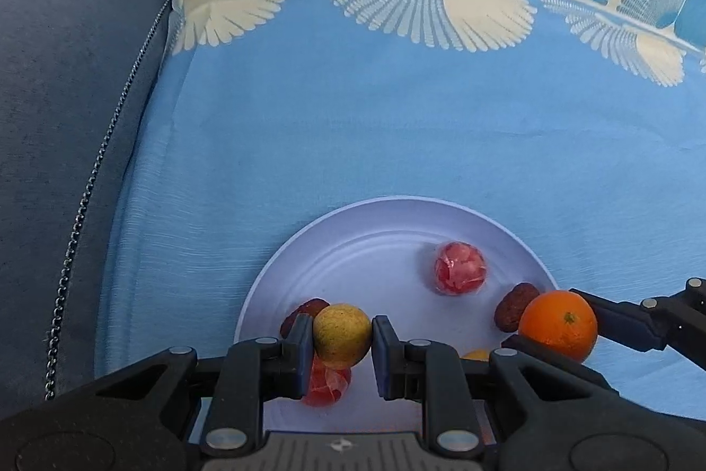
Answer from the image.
Operator: Hey, how wide's the red fruit near (460, 265)? No need to be exact. Tell me briefly.
Robot: roughly 3 cm
Operator: Which is the more faraway one, the blue patterned sheet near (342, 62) or the red fruit near (460, 265)? Answer in a sentence.
Robot: The blue patterned sheet sits farther back.
Operator: i need the depth for the yellow-green fruit near (342, 328)
No need to be exact. Answer in a sentence.
Robot: The camera is 13 cm from the yellow-green fruit near (342, 328).
